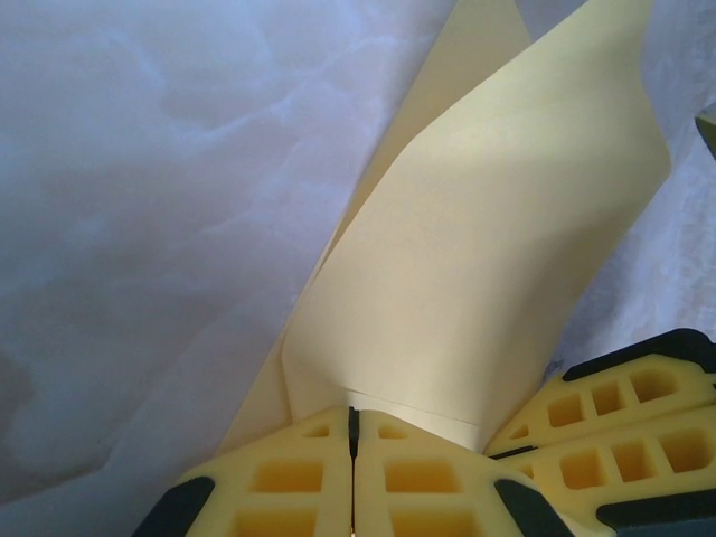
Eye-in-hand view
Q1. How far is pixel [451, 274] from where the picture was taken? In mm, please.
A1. 112 millimeters

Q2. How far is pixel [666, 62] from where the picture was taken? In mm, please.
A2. 177 millimeters

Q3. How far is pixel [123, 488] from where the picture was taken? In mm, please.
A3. 69 millimeters

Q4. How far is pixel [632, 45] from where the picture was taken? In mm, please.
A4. 156 millimeters

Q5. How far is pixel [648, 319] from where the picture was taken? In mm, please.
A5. 209 millimeters

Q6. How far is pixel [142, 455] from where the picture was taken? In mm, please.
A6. 70 millimeters

